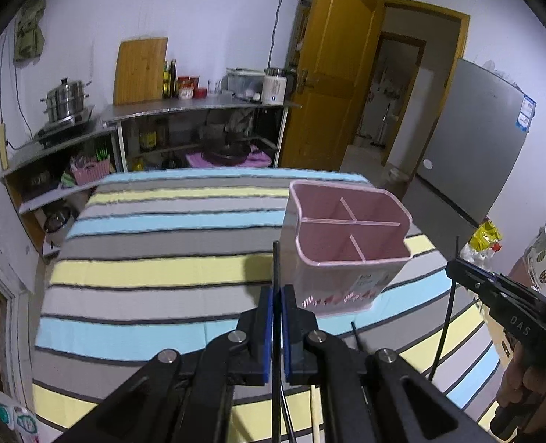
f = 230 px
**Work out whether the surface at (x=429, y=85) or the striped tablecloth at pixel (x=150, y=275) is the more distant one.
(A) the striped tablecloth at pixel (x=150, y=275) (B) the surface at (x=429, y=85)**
B

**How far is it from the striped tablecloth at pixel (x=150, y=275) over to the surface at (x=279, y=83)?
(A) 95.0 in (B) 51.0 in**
B

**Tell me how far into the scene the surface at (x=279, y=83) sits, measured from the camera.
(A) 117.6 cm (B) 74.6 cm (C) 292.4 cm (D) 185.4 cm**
A

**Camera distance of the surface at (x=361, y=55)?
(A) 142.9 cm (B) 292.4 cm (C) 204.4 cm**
A

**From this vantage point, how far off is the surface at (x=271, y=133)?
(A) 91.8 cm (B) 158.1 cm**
B

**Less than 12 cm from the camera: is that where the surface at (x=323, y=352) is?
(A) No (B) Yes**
B

